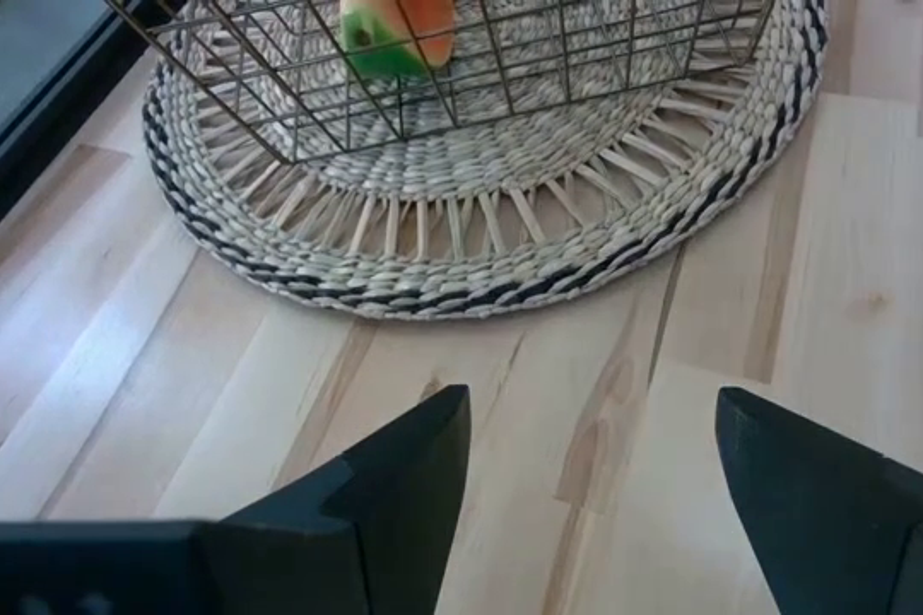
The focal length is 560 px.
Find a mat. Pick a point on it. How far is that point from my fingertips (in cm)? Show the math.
Where the fingertips would meet: pixel (596, 410), depth: about 11.0 cm
Mat: pixel (508, 241), depth: about 25.6 cm
Forward = object depth - fingertip depth = 25.6 - 11.0 = 14.6 cm
Right of the fingertips: about -2.7 cm
Down from the fingertips: about -5.2 cm
Distance = sqrt(forward^2 + right^2 + down^2) = sqrt(14.6^2 + (-2.7)^2 + (-5.2)^2) = 15.7 cm
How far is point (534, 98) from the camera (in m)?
0.288
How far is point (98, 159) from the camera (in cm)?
32.0
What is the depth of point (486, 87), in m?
0.290
